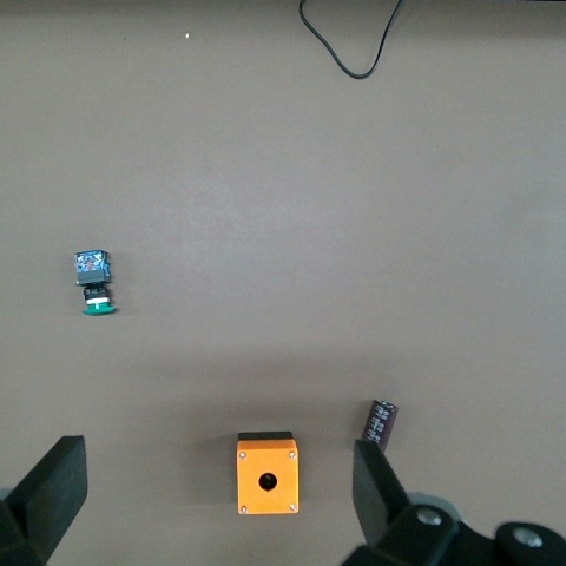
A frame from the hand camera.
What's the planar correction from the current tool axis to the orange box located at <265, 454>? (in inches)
Move the gripper 1.1 in right and 7.2 in down.
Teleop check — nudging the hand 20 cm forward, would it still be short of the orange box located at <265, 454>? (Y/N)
Y
